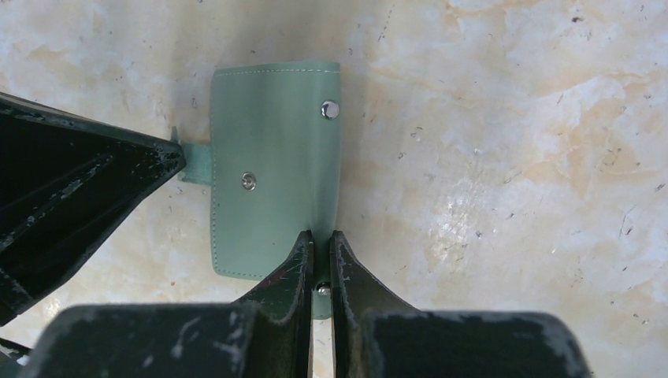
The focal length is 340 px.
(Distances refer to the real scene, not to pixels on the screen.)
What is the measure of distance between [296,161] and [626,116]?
0.491 ft

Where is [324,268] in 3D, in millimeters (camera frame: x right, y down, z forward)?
(-4, 31, 137)

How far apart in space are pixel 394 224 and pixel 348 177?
0.108ft

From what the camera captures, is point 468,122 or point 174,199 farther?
point 174,199

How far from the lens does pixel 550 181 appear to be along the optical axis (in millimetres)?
160

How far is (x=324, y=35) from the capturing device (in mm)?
162

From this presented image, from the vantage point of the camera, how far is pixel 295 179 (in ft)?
0.486

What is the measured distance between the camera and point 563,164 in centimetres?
15.8

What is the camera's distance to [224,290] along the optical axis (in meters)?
0.190

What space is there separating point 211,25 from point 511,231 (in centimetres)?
17.9

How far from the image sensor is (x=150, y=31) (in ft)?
0.563

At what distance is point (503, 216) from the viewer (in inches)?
6.52

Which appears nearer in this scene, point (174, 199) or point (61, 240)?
point (61, 240)

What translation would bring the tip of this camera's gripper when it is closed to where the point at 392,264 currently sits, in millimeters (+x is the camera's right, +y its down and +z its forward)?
(34, 17, 27)

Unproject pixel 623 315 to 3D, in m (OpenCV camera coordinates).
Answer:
(0.143, 0.061, 0.166)

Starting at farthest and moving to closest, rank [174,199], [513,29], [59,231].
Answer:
[174,199]
[513,29]
[59,231]

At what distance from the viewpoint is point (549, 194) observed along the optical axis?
0.529ft

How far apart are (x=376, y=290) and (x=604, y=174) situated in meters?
0.140

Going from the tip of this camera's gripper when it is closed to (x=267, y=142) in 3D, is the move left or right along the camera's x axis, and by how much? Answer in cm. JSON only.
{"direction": "left", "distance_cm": 2.6}

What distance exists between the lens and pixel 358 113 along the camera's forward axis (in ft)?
0.545

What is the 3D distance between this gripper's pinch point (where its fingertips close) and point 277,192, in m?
0.030

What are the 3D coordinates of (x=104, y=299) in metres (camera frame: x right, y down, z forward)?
(-0.137, 0.065, 0.201)

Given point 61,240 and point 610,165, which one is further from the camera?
point 610,165

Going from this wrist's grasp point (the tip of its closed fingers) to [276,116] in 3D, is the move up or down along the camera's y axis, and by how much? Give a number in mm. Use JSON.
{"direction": "up", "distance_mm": 53}

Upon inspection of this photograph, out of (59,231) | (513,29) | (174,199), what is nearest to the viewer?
(59,231)

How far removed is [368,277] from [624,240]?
0.477ft

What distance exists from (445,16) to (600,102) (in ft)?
0.263
